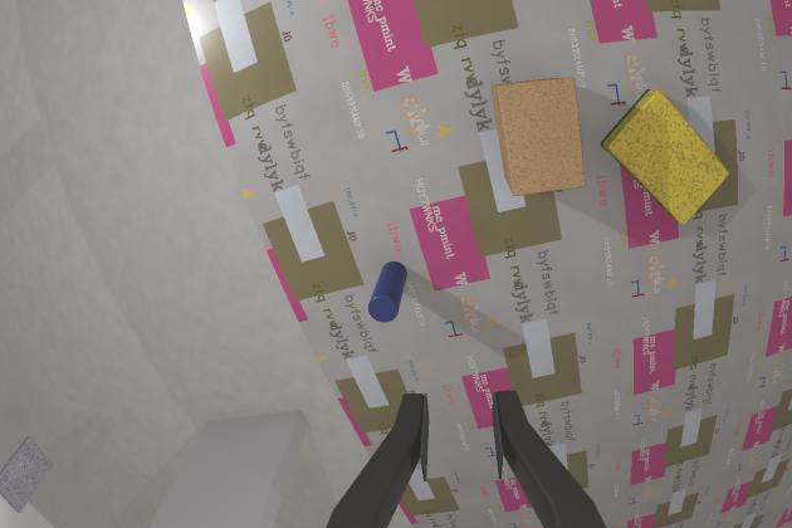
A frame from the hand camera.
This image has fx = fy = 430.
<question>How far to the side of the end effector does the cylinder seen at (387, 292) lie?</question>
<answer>Left: 2.2 inches</answer>
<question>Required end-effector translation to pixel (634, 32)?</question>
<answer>Right: 6.3 inches, up: 6.9 inches and forward: 10.1 inches</answer>
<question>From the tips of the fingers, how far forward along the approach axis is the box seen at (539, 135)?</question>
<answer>7.5 inches</answer>
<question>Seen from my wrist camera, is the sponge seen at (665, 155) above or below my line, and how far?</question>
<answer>Up: 2.6 inches</answer>
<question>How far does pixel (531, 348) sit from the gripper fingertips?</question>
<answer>12.4 inches</answer>
